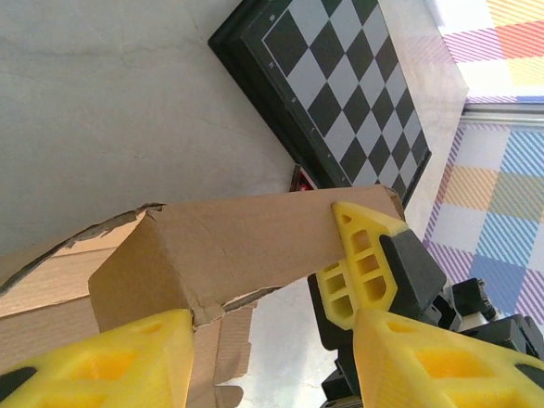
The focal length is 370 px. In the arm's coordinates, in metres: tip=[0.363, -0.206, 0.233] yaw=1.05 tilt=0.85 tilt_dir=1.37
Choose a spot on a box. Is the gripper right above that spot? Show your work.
Box: pixel (207, 258)
Spot straight below the gripper: (220, 299)
Gap right in the image ≈ 0.003 m
Gap up in the image ≈ 0.010 m
Image right, in the arm's axes = (cos(yaw), sin(yaw)) = (cos(1.05), sin(1.05)) = (0.498, 0.867)
Image up, in the arm's axes = (-sin(yaw), cos(yaw)) = (-0.867, 0.498)
Move = gap right × image right + gap up × image up = 0.003 × (0.498, 0.867) + 0.010 × (-0.867, 0.498) = (-0.007, 0.008) m
New position = tip + move = (0.363, -0.206) + (-0.007, 0.008) = (0.356, -0.198) m
Distance to move = √((-0.007)² + 0.008²) = 0.011 m
Lined up (within 0.02 m)? 0.011 < 0.02, so yes
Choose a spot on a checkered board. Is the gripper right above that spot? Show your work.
Checkered board: pixel (306, 45)
Spot straight below the gripper: (220, 299)
Gap right in the image ≈ 0.212 m
Gap up in the image ≈ 0.110 m
Image right, in the arm's axes = (cos(yaw), sin(yaw)) = (cos(1.05), sin(1.05)) = (0.498, 0.867)
Image up, in the arm's axes = (-sin(yaw), cos(yaw)) = (-0.867, 0.498)
Move = gap right × image right + gap up × image up = 0.212 × (0.498, 0.867) + 0.110 × (-0.867, 0.498) = (0.010, 0.239) m
New position = tip + move = (0.363, -0.206) + (0.010, 0.239) = (0.373, 0.033) m
Distance to move = √(0.010² + 0.239²) = 0.239 m
Lined up (within 0.02 m)? 0.239 ≥ 0.02, so no
